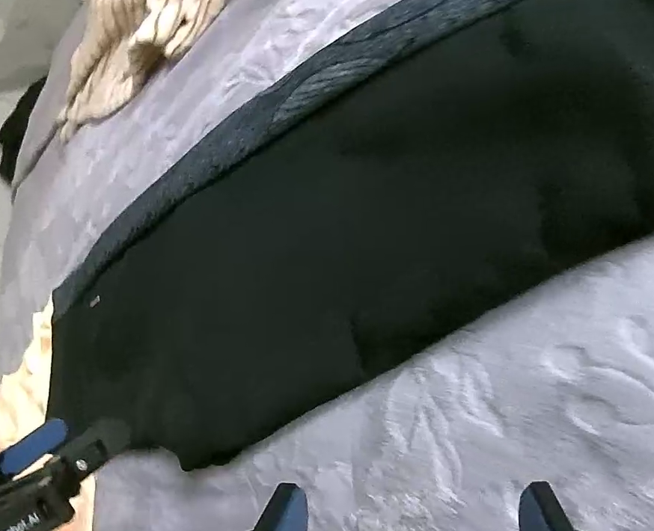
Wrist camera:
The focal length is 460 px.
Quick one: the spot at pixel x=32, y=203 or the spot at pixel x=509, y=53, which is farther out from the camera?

The spot at pixel x=32, y=203.

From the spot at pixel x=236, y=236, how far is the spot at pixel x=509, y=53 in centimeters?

About 16.3 centimetres.

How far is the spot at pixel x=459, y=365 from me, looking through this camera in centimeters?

About 17.0 centimetres.

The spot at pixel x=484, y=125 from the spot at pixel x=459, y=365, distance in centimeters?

About 9.5 centimetres.

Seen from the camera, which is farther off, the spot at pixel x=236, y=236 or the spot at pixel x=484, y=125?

The spot at pixel x=236, y=236.

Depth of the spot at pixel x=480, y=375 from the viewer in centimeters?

About 16.4 centimetres.

